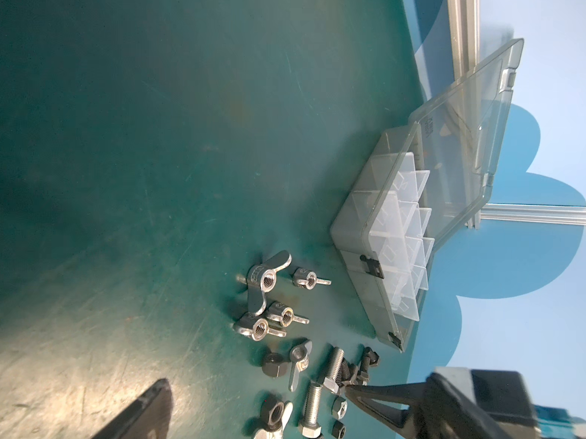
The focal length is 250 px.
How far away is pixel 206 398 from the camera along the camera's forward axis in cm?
18.0

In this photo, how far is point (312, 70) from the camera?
233mm

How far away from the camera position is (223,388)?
191 millimetres

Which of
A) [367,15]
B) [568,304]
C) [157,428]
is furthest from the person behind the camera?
[568,304]

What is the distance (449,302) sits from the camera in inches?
29.18

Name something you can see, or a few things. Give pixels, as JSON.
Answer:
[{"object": "clear organizer box", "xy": [382, 244]}]

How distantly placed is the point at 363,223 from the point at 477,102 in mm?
315

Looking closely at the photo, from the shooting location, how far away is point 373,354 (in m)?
0.399

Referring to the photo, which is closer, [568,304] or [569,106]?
[569,106]

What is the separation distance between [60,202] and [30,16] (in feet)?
0.220

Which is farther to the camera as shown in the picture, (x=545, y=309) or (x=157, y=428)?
(x=545, y=309)

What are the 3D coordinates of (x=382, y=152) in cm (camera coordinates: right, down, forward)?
(11.6, -7.9, 32.4)

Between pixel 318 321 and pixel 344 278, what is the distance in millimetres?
66

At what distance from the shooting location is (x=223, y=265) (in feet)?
0.594

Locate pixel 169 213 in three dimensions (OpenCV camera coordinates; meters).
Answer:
(-0.072, -0.003, 0.149)

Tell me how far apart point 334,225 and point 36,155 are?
23.4 cm

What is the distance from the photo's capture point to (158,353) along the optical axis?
0.496ft

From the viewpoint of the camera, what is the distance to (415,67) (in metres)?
0.437
